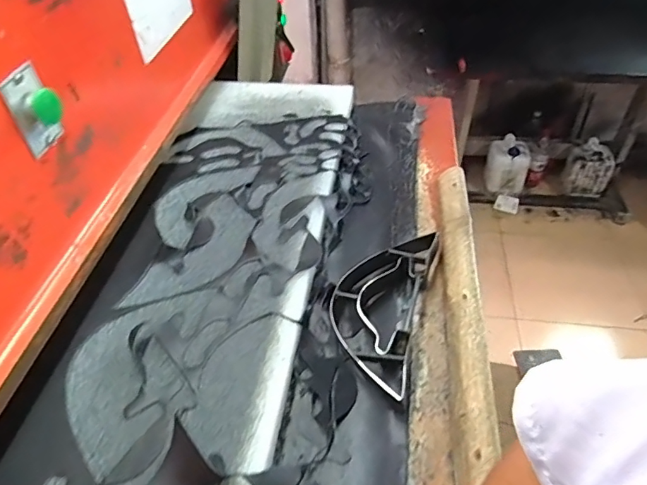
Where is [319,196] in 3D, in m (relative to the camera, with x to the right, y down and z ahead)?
(-0.007, -0.077, 0.793)

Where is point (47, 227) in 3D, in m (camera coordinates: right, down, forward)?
(-0.328, -0.018, 0.577)

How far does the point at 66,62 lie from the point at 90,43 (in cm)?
7.6

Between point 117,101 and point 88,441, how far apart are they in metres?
0.473

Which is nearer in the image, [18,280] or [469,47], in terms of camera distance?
[18,280]

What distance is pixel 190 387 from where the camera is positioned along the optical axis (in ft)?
1.816

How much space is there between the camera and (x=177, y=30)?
895 millimetres

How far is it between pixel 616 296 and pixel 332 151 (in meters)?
1.575

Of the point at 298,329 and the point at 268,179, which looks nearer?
the point at 298,329

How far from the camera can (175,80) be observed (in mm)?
886

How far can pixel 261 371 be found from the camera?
0.571m

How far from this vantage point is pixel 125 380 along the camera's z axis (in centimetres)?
56.4

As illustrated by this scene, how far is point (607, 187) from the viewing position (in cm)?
230.9

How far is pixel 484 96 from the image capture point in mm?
2292

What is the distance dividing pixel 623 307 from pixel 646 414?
193.8cm

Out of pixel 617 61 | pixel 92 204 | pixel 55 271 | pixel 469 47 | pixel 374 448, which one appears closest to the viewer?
pixel 374 448

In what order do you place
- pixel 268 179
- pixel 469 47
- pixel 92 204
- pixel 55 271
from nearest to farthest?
pixel 55 271
pixel 92 204
pixel 268 179
pixel 469 47

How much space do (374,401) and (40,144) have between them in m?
0.488

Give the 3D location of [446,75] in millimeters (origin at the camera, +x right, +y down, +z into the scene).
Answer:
(590, -802, 2298)

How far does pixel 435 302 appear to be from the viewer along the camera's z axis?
2.136ft

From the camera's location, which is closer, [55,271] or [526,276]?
[55,271]

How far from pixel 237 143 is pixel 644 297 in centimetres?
175.8

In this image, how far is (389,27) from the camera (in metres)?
2.220
